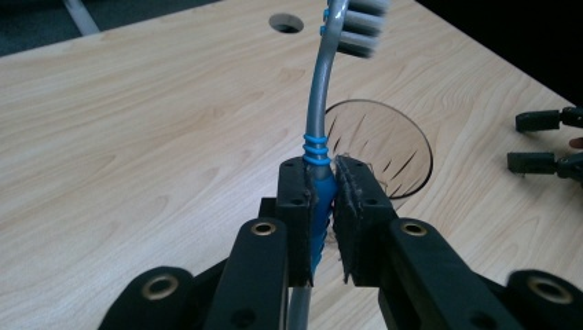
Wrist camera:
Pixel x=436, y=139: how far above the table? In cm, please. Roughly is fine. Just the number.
0
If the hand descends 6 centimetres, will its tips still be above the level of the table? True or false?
True
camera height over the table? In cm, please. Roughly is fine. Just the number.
24
